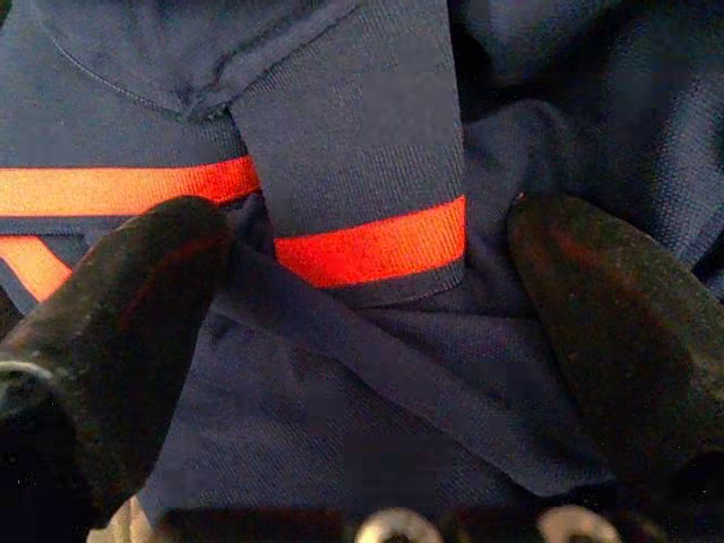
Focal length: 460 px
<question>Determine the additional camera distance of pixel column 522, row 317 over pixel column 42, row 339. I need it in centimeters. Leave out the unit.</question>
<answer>4.0</answer>
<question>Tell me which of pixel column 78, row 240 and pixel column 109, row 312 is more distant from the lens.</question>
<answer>pixel column 78, row 240</answer>
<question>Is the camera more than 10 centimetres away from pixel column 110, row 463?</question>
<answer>no</answer>
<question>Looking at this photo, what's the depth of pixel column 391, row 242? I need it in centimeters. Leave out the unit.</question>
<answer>10.2</answer>
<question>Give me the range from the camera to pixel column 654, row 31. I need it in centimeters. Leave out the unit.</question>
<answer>8.0</answer>
